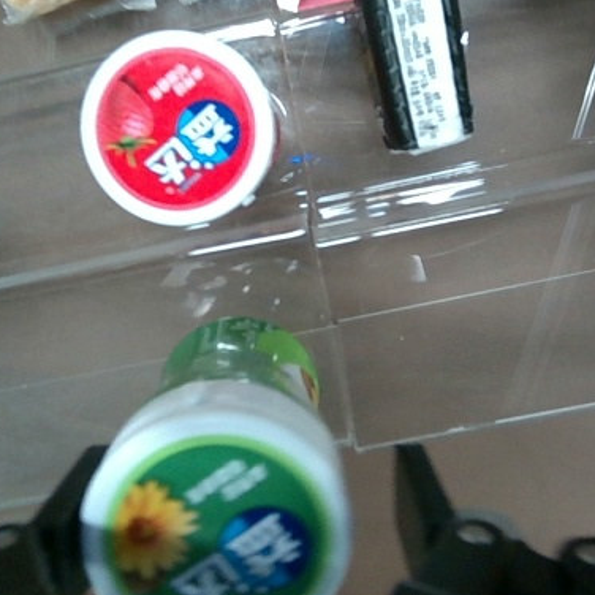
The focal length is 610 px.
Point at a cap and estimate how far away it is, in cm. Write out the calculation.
Pixel: (246, 497)
Endpoints: (83, 505), (347, 505)
Span in the image = 347 - 83 = 264 px
True span ≈ 5.3 cm
Distance from the camera = focal length × true span / span in the image = 610 × 5.3 / 264 = 12.2 cm
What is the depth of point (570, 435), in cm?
35.8
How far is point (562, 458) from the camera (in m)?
0.36
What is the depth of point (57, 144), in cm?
33.8
